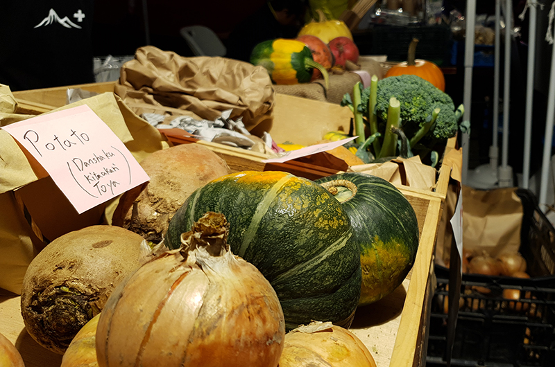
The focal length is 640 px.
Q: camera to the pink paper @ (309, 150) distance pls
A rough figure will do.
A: ~0.68 metres
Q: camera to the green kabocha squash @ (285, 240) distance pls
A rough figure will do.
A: ~0.46 metres
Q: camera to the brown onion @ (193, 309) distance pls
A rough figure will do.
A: ~0.37 metres
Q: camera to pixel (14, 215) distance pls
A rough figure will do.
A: ~0.54 metres
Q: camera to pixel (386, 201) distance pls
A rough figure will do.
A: ~0.54 metres
